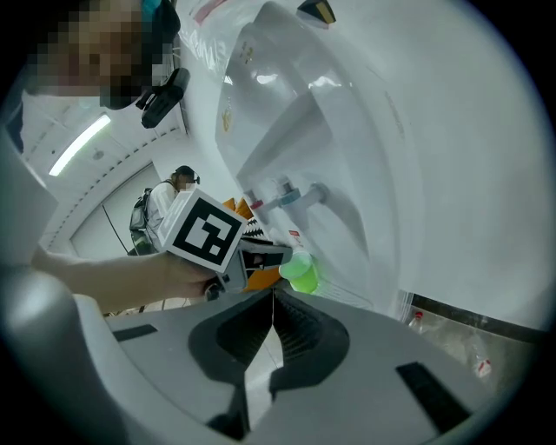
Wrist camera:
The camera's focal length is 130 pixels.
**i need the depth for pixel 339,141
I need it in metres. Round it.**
0.08 metres.

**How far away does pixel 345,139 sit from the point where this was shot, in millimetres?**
74 millimetres.

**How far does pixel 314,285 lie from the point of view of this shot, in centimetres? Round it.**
26 centimetres.

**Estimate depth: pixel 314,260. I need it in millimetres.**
261 millimetres.

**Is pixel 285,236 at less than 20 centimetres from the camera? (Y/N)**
N.

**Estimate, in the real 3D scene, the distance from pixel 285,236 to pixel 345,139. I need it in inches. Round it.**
10 inches.

